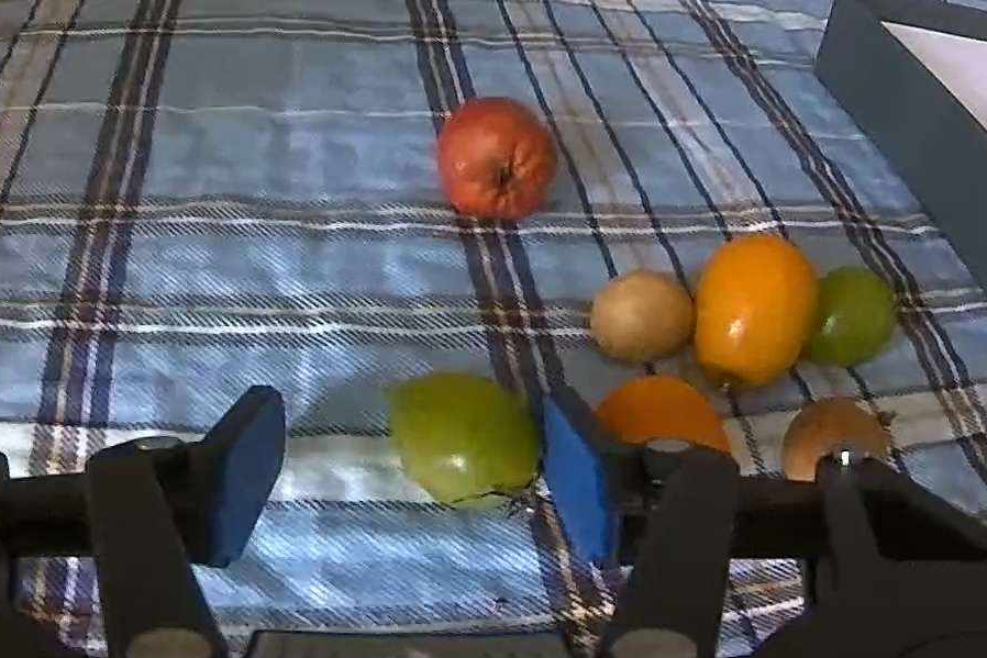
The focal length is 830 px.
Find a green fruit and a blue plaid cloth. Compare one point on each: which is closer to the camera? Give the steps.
Green fruit: at (467, 439), depth ~ 15.4 cm
Blue plaid cloth: at (64, 147), depth ~ 23.6 cm
Comparison: 15.4 < 23.6
Closer to the camera: green fruit
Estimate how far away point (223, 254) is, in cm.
21.0
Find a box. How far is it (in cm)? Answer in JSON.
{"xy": [924, 73], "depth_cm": 24.5}
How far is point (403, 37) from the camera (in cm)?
29.8
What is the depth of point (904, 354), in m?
0.203
